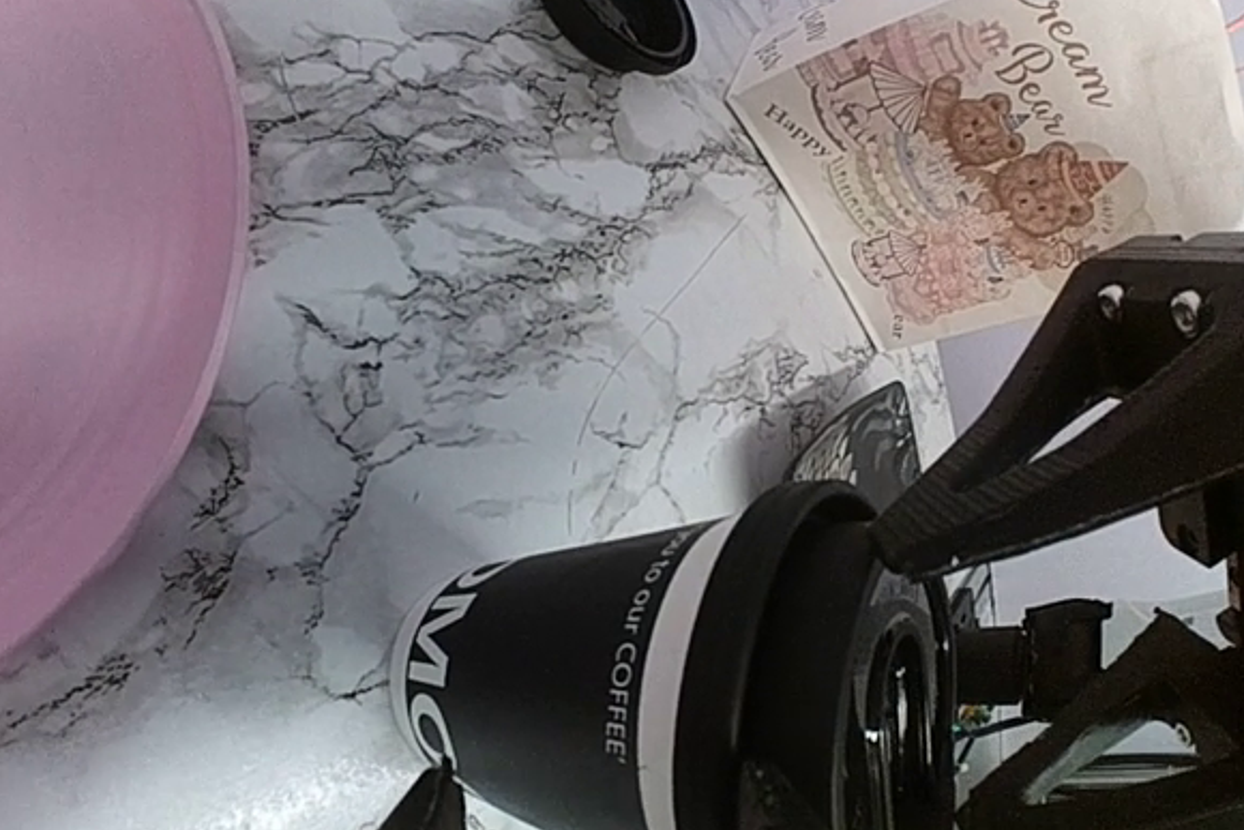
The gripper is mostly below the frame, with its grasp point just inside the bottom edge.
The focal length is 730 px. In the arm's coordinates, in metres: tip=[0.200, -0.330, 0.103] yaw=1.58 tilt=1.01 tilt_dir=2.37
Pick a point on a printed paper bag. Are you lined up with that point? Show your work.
Printed paper bag: pixel (987, 136)
Going straight down, the gripper lands at: (301, 707)
Error right in the picture ~ 0.283 m
Error up in the picture ~ 0.251 m
Picture right, in the arm's axes = (cos(yaw), sin(yaw)) = (cos(1.58), sin(1.58)) = (-0.009, 1.000)
Picture up, in the arm's axes = (-sin(yaw), cos(yaw)) = (-1.000, -0.009)
Move = error right * picture right + error up * picture up = 0.283 * (-0.009, 1.000) + 0.251 * (-1.000, -0.009) = (-0.254, 0.281) m
Goal = tip + move = (0.200, -0.330) + (-0.254, 0.281) = (-0.054, -0.049) m
Length of the move = sqrt((-0.254)**2 + 0.281**2) = 0.379 m
Lined up (within 0.02 m)? 0.379 >= 0.02, so no
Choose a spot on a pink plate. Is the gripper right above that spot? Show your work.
Pink plate: pixel (71, 196)
Going straight down, the gripper lands at: (301, 707)
Error right in the picture ~ -0.070 m
Error up in the picture ~ 0.110 m
Picture right, in the arm's axes = (cos(yaw), sin(yaw)) = (cos(1.58), sin(1.58)) = (-0.009, 1.000)
Picture up, in the arm's axes = (-sin(yaw), cos(yaw)) = (-1.000, -0.009)
Move = error right * picture right + error up * picture up = -0.070 * (-0.009, 1.000) + 0.110 * (-1.000, -0.009) = (-0.109, -0.071) m
Goal = tip + move = (0.200, -0.330) + (-0.109, -0.071) = (0.091, -0.401) m
Length of the move = sqrt((-0.109)**2 + (-0.071)**2) = 0.130 m
Lined up (within 0.02 m)? 0.130 >= 0.02, so no
